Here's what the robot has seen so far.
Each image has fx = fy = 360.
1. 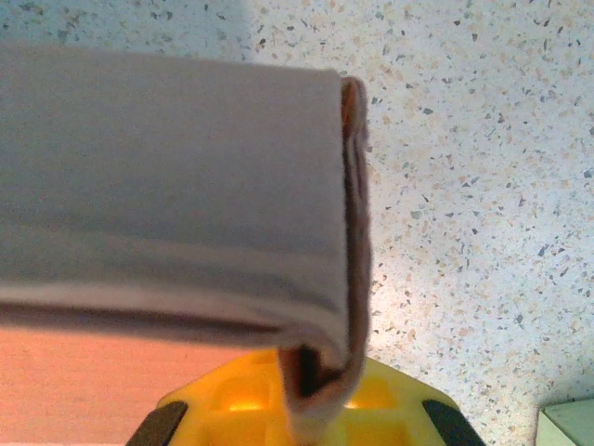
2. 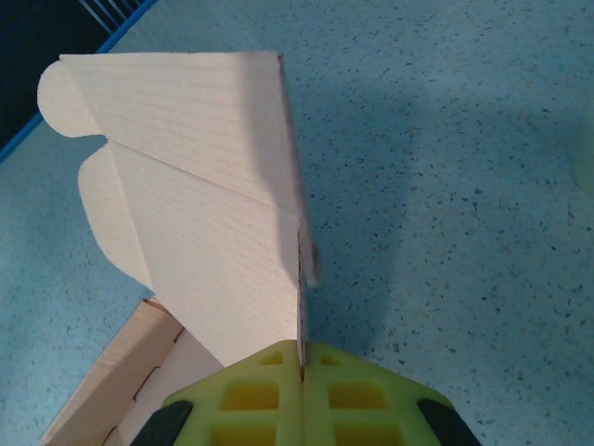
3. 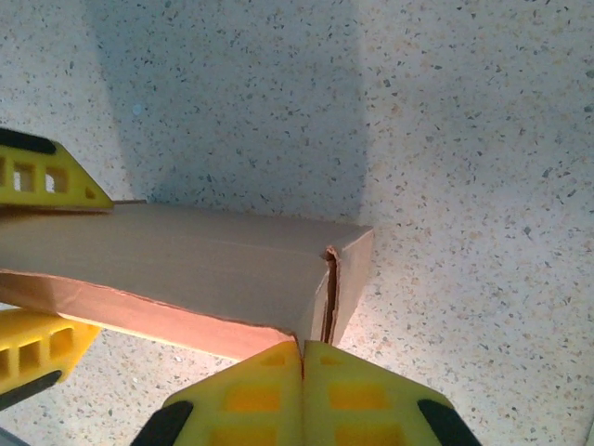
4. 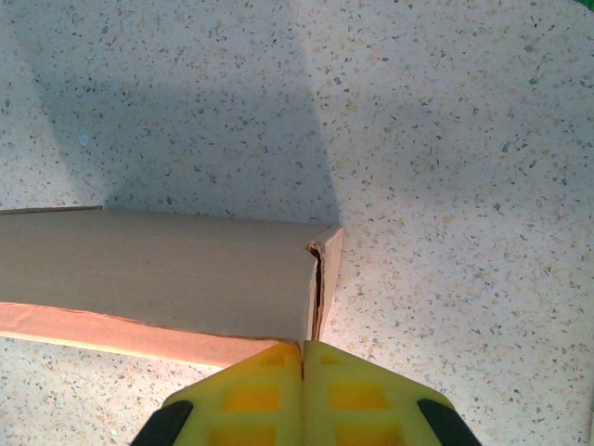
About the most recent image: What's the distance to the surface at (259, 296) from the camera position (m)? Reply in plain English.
The camera sees the surface at (259, 296) at a depth of 0.120 m.
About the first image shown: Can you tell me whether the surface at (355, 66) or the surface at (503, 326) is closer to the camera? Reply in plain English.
Out of the surface at (355, 66) and the surface at (503, 326), closest to the camera is the surface at (355, 66).
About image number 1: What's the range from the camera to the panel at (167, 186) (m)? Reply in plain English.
The camera sees the panel at (167, 186) at a depth of 0.096 m.
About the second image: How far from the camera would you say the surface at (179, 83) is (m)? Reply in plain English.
The photo places the surface at (179, 83) at a depth of 0.106 m.
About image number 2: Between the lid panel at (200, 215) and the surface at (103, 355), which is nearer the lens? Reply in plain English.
For the surface at (103, 355) versus the lid panel at (200, 215), closer to the camera is the lid panel at (200, 215).
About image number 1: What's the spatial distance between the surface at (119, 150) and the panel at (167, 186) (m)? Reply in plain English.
The surface at (119, 150) and the panel at (167, 186) sit about 0.018 m from each other.
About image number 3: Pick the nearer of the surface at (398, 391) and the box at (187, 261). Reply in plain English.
Looking at the surface at (398, 391) and the box at (187, 261), what sits nearer the lens is the surface at (398, 391).
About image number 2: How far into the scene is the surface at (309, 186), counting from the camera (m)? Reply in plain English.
The surface at (309, 186) has a depth from the camera of 0.275 m.
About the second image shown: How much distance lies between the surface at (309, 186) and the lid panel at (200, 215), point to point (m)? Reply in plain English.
The distance of the surface at (309, 186) from the lid panel at (200, 215) is about 0.148 m.
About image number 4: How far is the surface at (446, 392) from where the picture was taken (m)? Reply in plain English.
From the lens, the surface at (446, 392) is about 0.201 m away.
